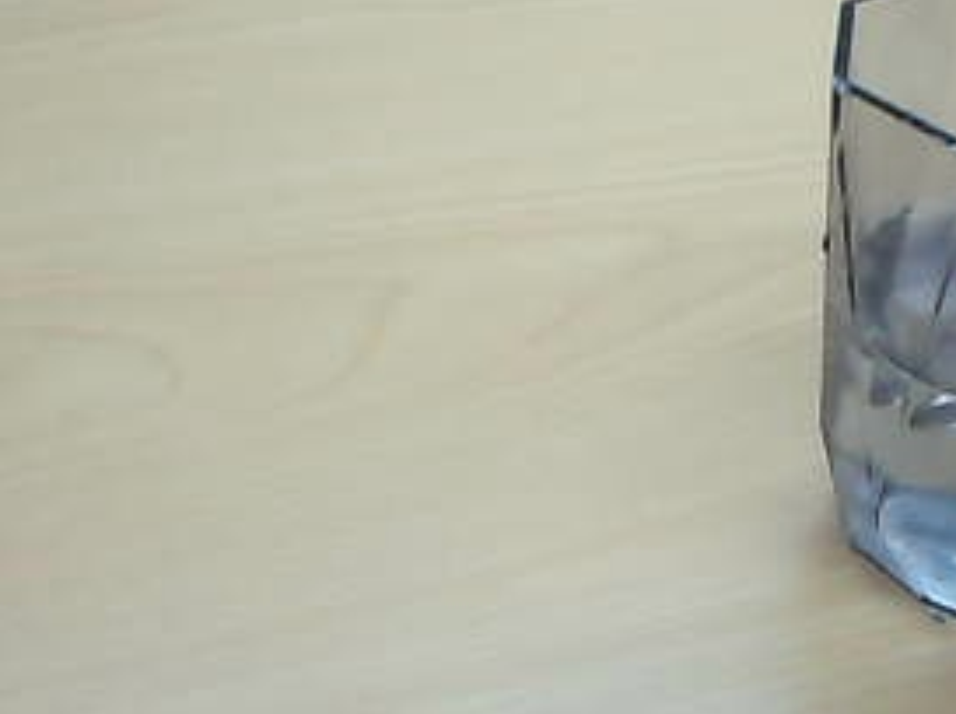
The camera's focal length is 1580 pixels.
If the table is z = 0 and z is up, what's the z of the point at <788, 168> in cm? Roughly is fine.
approx. 0 cm
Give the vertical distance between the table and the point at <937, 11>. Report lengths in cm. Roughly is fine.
approx. 10 cm
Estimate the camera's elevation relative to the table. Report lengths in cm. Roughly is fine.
approx. 21 cm
